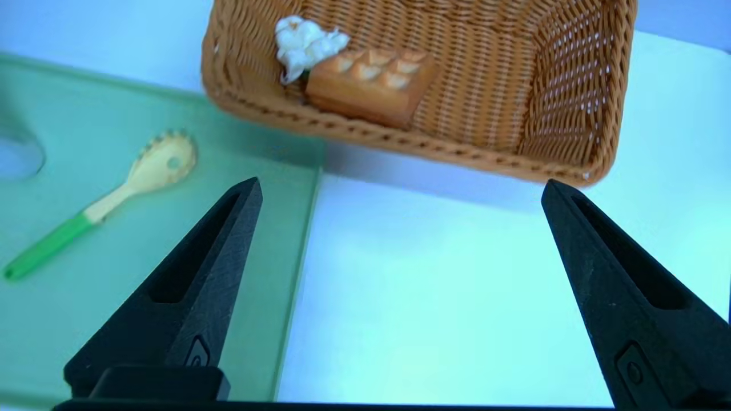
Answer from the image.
> The brown waffle-like bread at column 371, row 85 vs point column 379, row 309, which is nearer the lens?
1. point column 379, row 309 2. the brown waffle-like bread at column 371, row 85
2.
> What's the range from the camera to point column 70, row 305?
1. 6.6 inches 2. 11.6 inches
2.
> Say the depth of point column 550, row 77.
1. 13.0 inches 2. 21.0 inches 3. 33.8 inches
1.
> Please compute the straight-line distance between point column 512, row 244 and the brown waffle-like bread at column 371, row 85.
1. 7.5 inches 2. 5.2 inches 3. 3.6 inches 4. 10.7 inches
1.
